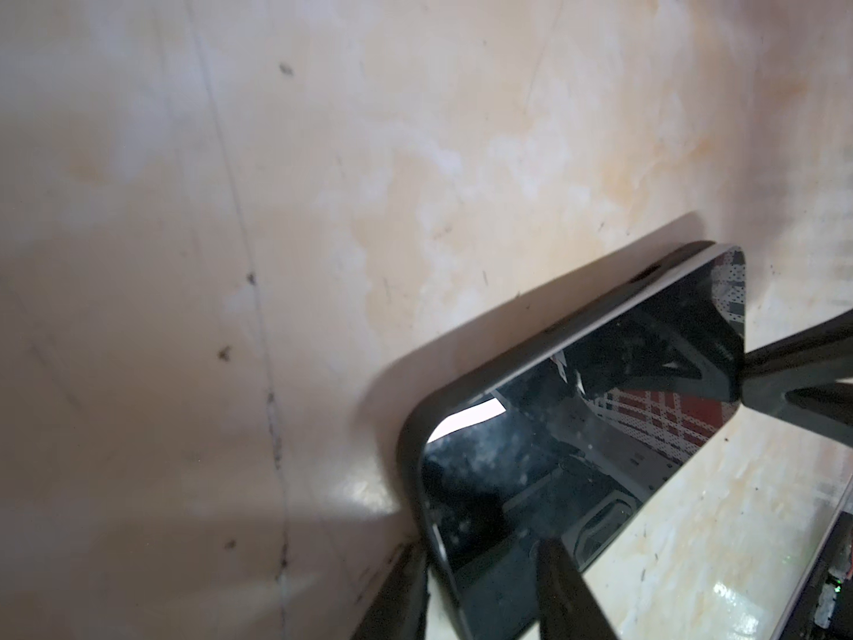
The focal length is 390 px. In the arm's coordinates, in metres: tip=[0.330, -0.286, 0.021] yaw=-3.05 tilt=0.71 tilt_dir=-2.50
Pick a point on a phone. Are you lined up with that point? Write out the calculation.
Phone: pixel (539, 450)
Going straight down, the gripper lands at: (478, 563)
Offset right in the image ≈ 0.018 m
Offset up in the image ≈ 0.023 m
Image right, in the arm's axes = (cos(yaw), sin(yaw)) = (cos(-3.05), sin(-3.05)) = (-0.996, -0.091)
Image up, in the arm's axes = (-sin(yaw), cos(yaw)) = (0.091, -0.996)
Move = offset right × image right + offset up × image up = 0.018 × (-0.996, -0.091) + 0.023 × (0.091, -0.996) = (-0.016, -0.025) m
Target = tip + move = (0.330, -0.286) + (-0.016, -0.025) = (0.314, -0.311) m
Length of the move = √((-0.016)² + (-0.025)²) = 0.030 m
Lined up (within 0.02 m)? 0.030 ≥ 0.02, so no
